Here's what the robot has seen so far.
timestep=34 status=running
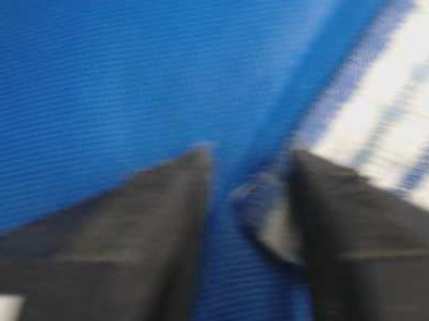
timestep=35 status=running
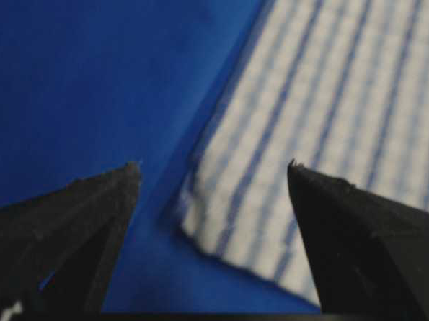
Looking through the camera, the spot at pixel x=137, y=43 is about 257 millimetres away.
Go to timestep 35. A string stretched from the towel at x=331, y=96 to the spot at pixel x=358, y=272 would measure 131 millimetres.
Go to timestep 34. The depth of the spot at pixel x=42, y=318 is 92 millimetres.
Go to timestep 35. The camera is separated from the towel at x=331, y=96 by 241 millimetres.
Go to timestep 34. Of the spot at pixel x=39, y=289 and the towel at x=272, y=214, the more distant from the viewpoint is the towel at x=272, y=214.
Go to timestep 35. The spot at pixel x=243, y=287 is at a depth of 201 millimetres.
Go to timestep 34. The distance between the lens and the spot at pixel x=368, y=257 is 108 millimetres.
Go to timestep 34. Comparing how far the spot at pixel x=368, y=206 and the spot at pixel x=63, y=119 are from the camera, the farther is the spot at pixel x=63, y=119.
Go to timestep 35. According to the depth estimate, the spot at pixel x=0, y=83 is 245 millimetres from the camera.
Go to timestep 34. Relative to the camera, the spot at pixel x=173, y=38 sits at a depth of 174 millimetres.
